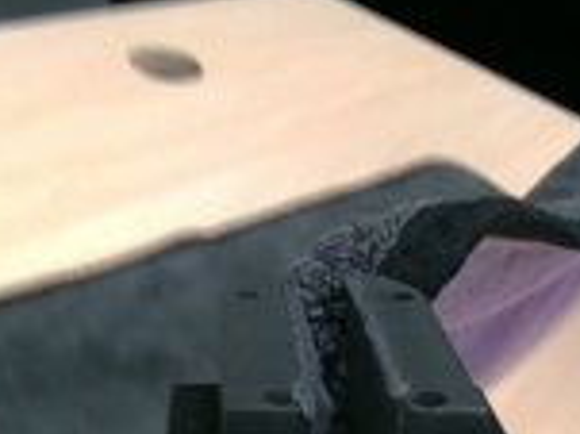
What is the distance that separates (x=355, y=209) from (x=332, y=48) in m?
0.234

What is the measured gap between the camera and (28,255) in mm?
358

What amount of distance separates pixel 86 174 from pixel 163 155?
1.97 inches

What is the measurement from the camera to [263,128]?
1.675 feet

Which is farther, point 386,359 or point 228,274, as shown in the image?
point 228,274

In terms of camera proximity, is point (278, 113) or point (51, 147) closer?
point (51, 147)

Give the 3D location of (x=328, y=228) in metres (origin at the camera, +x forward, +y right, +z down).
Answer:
(0.431, 0.019, 0.006)

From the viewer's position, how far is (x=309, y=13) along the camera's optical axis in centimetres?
70.4

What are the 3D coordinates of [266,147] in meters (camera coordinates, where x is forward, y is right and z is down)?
(0.490, -0.014, -0.039)

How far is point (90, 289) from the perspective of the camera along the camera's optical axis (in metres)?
0.346

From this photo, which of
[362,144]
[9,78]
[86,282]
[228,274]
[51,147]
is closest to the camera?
[86,282]

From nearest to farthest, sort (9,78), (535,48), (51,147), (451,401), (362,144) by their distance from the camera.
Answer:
(451,401) → (51,147) → (9,78) → (362,144) → (535,48)

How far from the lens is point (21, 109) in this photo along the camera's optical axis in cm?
46.3

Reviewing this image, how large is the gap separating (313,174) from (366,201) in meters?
0.036

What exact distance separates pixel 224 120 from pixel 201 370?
220mm

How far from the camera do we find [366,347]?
0.296 ft

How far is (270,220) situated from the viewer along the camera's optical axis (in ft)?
1.384

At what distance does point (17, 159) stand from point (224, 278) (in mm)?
131

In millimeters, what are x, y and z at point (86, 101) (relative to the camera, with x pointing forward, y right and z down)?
(486, -119, -67)

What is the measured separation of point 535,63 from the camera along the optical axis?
1.173m

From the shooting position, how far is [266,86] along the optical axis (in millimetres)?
561

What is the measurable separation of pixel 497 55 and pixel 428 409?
3.980 ft
